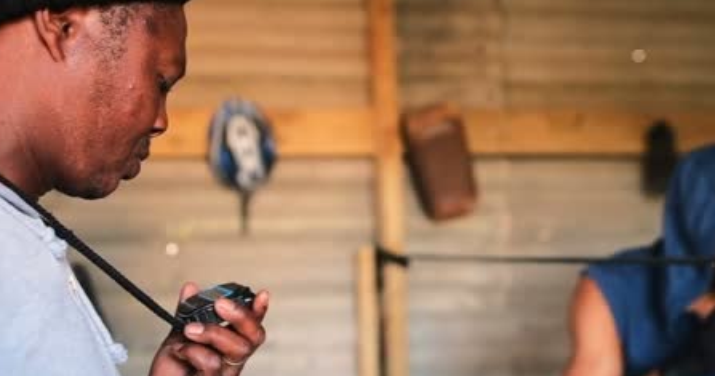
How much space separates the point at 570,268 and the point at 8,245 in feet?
14.6

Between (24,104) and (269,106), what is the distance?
373cm

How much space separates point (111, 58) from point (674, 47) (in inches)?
191

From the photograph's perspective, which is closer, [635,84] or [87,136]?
[87,136]

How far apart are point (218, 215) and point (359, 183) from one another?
0.74 metres

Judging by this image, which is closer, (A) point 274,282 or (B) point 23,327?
(B) point 23,327

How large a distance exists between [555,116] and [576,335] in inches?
82.9

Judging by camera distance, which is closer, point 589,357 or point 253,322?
point 253,322

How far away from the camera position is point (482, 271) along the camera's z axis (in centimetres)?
509

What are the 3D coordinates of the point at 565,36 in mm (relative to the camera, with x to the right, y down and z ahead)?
(1137, -832, 5285)

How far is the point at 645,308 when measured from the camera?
317cm

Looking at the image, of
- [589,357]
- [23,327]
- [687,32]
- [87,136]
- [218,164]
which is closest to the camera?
[23,327]

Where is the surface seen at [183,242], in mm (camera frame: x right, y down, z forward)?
(-867, 270, 4683)

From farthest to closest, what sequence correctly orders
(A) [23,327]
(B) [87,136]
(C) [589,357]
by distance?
(C) [589,357] → (B) [87,136] → (A) [23,327]

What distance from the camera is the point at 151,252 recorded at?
4.63m

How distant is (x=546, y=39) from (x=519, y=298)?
1423 mm

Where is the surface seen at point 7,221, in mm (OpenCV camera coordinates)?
(-364, 35, 968)

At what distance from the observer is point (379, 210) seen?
4824 mm

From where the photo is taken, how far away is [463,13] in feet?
17.0

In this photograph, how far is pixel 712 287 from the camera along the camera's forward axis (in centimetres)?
315

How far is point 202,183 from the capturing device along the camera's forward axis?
4.70 metres

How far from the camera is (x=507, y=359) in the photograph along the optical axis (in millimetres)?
5075

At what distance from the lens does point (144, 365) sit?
4590mm
